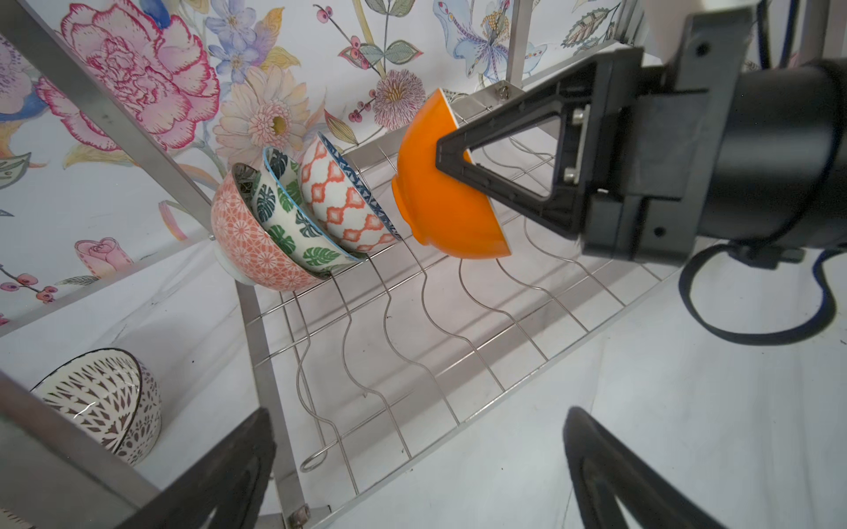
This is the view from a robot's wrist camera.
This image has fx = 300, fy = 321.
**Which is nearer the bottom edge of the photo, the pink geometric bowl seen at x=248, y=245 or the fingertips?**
the fingertips

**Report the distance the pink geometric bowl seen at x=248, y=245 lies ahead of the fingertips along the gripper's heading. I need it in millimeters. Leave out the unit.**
136

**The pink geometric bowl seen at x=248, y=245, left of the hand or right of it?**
left

